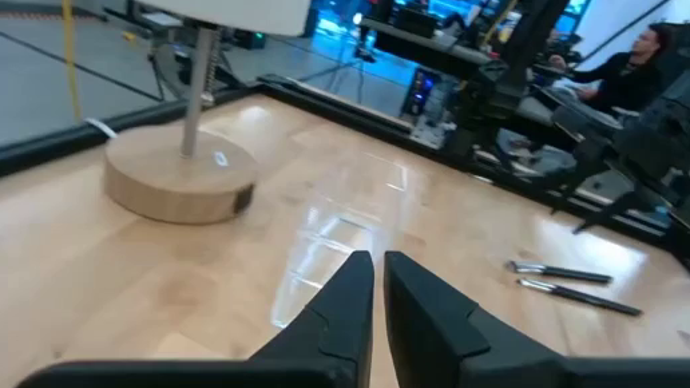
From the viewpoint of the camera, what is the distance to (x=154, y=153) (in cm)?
39.9

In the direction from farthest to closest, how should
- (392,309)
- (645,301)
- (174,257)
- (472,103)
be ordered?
1. (472,103)
2. (645,301)
3. (174,257)
4. (392,309)

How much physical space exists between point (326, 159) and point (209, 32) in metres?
0.272

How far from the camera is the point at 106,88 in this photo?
2.829 metres

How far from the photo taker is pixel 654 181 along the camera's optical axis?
1.391 ft

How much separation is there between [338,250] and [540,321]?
0.651 feet

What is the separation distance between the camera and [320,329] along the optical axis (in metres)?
0.065

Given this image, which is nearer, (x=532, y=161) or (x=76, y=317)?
(x=76, y=317)

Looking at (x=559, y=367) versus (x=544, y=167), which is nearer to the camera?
(x=559, y=367)

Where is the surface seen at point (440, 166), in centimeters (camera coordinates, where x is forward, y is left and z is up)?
(70.6, -15.4, 4.5)

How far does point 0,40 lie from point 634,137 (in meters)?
3.908

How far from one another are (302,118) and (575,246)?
446 mm

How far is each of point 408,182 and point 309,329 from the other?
55.2cm

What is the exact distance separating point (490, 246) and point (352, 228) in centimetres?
17.3

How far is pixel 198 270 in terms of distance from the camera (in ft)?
1.088

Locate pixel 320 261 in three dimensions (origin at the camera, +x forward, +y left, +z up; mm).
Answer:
(388, 22, -60)

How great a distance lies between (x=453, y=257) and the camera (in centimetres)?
46.4

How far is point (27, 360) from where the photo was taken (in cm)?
23.2

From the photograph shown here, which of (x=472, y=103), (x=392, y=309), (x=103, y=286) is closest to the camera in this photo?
(x=392, y=309)

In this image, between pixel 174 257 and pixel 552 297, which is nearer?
pixel 174 257

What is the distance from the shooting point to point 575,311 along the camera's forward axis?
0.441 meters

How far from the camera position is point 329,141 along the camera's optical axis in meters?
0.666

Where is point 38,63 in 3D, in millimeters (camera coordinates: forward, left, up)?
(2832, 2076, 882)
